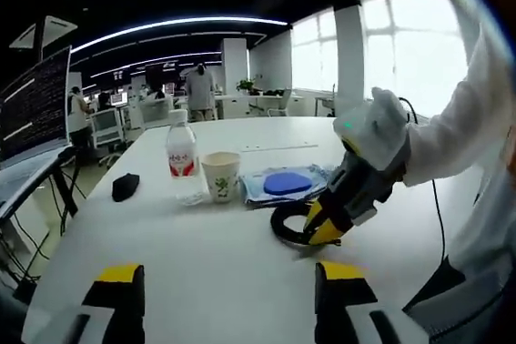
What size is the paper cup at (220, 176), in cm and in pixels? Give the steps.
Physical size: about 9.7 cm
Edge pixels: (220, 152), (220, 202)
Size in pixels = 202 - 152 = 50 px
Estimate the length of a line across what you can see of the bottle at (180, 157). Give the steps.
Physical size: about 4.8 cm
Edge pixels: (168, 159), (196, 155)
Size in pixels = sqrt((196 - 168)^2 + (159 - 155)^2) = 28 px
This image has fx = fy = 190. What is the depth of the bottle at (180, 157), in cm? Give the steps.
Distance from the camera = focal length * physical size / size in pixels = 190 * 4.8 / 28 = 32.6 cm
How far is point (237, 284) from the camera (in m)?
0.209
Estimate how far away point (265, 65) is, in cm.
531.5
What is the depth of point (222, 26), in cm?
401.3
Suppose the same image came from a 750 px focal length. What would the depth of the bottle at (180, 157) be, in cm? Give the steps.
Distance from the camera = focal length * physical size / size in pixels = 750 * 4.8 / 28 = 128.6 cm
